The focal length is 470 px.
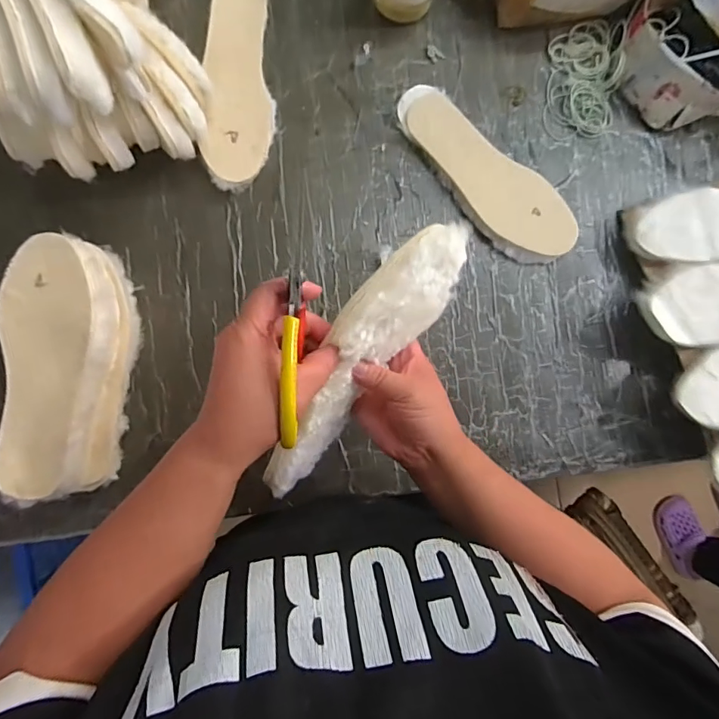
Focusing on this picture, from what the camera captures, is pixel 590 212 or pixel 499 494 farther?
pixel 590 212

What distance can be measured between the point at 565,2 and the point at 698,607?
147.8 centimetres

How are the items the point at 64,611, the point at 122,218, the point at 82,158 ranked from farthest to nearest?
the point at 122,218 → the point at 82,158 → the point at 64,611

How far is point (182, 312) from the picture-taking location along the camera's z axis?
555 millimetres

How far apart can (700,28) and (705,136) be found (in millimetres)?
125

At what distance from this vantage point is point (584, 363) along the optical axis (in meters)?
0.57

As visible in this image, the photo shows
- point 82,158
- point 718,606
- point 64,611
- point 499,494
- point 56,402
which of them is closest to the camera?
point 64,611

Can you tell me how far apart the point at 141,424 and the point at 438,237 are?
410 millimetres

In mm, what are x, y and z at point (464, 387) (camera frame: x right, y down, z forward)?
(127, 34, 565)

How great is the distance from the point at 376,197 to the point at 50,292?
0.37 meters

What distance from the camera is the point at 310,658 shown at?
0.765ft

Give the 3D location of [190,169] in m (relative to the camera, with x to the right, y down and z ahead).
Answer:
(-0.204, -0.229, 0.565)

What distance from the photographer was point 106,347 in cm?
47.8

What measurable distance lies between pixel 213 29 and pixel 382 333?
0.47m

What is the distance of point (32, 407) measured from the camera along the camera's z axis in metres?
0.44

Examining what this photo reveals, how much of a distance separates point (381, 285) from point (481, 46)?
45.4cm

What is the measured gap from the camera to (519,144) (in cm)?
58.7

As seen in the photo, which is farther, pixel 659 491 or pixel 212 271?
pixel 659 491

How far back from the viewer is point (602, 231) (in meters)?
0.59

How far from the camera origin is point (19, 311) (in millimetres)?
447

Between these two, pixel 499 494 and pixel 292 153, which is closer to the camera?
pixel 499 494

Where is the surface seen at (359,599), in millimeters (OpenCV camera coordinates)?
(0, 138, 269)

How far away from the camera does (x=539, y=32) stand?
0.60m
